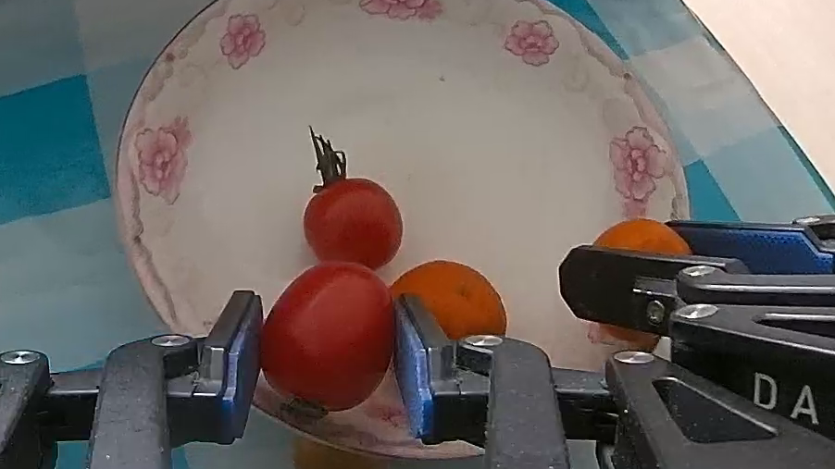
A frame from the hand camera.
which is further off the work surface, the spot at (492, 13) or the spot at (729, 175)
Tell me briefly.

It's the spot at (492, 13).

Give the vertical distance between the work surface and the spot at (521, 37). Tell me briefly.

It's 2.1 cm up.

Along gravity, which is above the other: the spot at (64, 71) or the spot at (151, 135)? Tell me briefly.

It's the spot at (151, 135).

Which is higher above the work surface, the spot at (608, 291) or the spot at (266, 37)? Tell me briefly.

The spot at (608, 291) is higher.

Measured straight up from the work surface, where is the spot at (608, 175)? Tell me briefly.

Its height is 1.6 cm.

